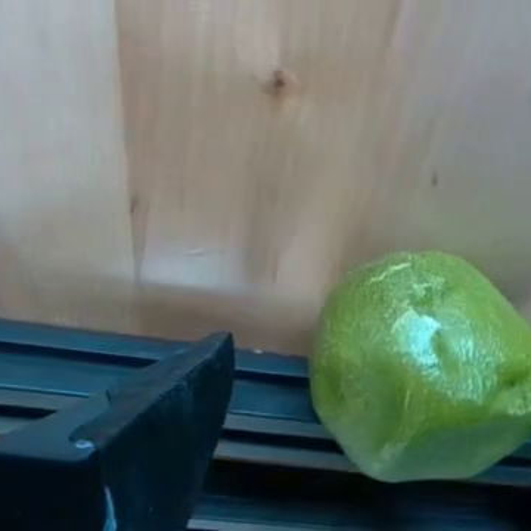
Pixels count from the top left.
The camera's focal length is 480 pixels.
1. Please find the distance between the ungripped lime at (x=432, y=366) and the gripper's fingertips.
It measures 2.3 cm.
